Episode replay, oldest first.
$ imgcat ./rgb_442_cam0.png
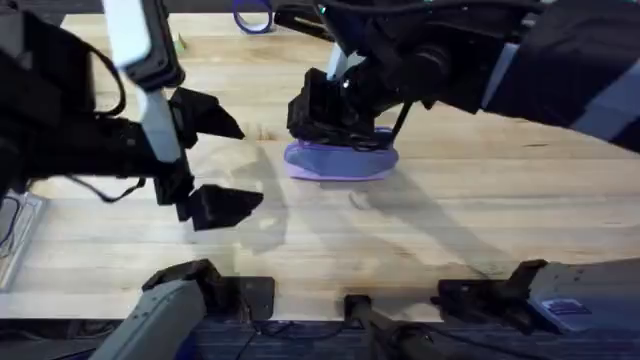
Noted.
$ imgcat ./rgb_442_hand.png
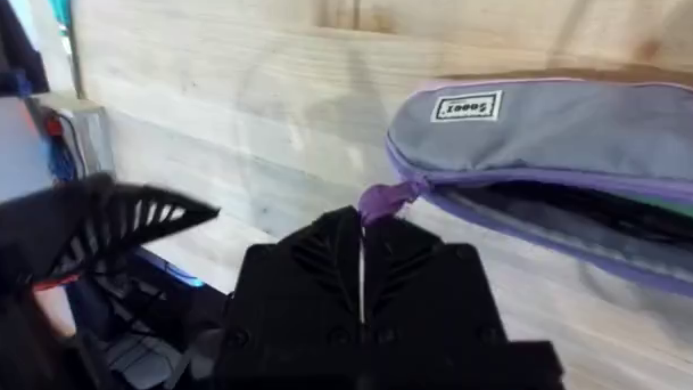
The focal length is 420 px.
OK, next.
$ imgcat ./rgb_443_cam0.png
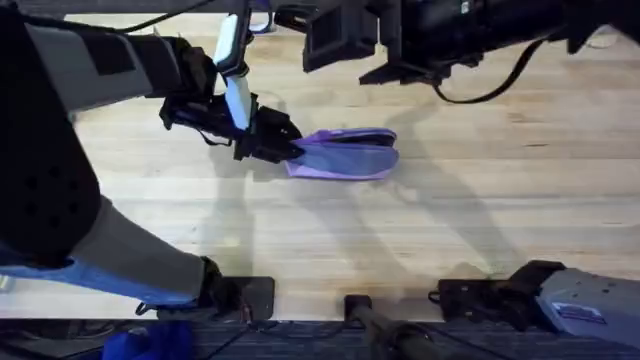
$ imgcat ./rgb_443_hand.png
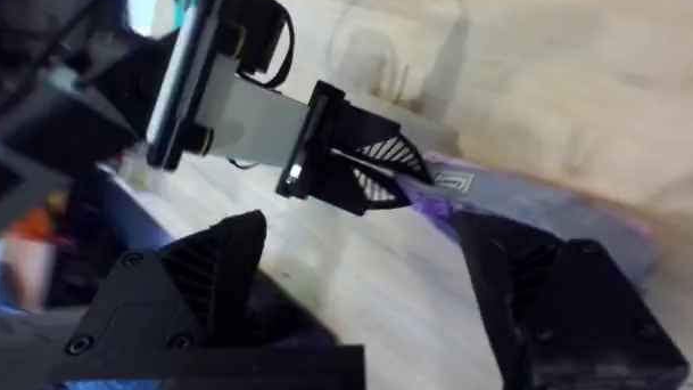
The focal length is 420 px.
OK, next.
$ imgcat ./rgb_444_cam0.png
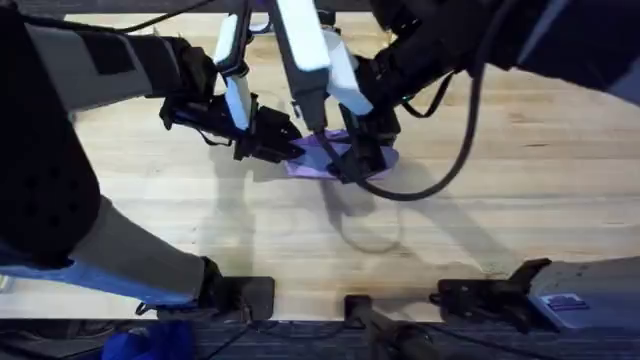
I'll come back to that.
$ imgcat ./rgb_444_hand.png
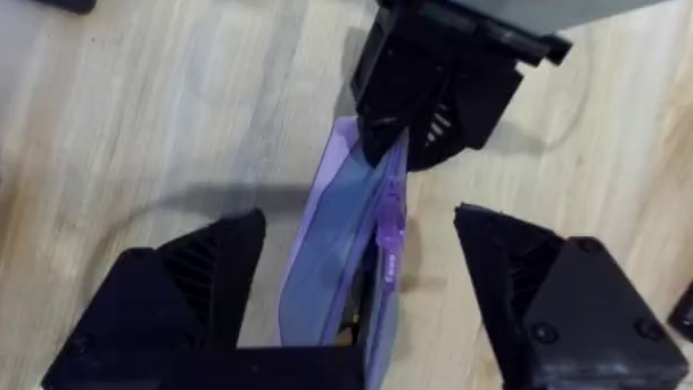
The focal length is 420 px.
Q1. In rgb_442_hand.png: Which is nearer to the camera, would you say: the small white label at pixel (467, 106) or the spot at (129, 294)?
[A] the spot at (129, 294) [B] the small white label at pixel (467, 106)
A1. [B]

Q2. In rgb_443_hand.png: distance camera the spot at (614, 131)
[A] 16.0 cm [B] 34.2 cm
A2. [B]

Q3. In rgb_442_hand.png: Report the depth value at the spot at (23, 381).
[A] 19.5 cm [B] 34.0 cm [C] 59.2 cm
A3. [A]

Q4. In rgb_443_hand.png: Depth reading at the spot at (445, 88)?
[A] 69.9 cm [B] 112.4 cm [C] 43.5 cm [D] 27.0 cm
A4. [C]

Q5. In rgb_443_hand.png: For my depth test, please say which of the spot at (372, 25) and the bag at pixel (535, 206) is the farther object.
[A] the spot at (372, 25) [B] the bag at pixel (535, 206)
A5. [A]

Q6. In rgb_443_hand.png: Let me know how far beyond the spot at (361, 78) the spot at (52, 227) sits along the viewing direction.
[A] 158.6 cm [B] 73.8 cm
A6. [B]

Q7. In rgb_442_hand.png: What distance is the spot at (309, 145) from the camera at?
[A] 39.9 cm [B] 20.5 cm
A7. [A]

